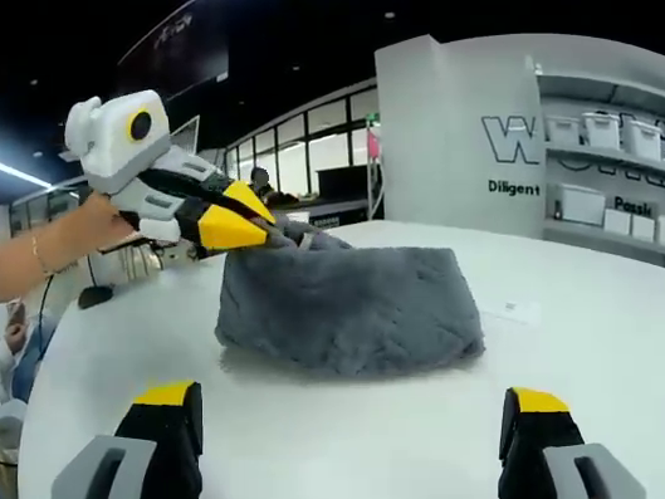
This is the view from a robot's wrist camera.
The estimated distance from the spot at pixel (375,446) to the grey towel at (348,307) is 0.119 m.
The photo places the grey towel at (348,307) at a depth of 0.226 m.
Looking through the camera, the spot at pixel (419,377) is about 0.205 m away.
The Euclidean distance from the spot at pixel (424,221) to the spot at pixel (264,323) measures 2.672 m.
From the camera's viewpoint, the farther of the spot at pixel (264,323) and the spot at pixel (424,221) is the spot at pixel (424,221).
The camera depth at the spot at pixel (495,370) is 0.193 m.
